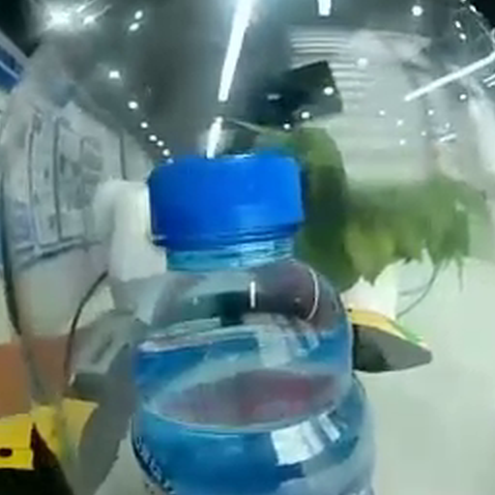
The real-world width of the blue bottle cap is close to 0.020 meters.
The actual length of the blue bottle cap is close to 0.036 meters.
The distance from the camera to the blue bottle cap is 0.091 meters.
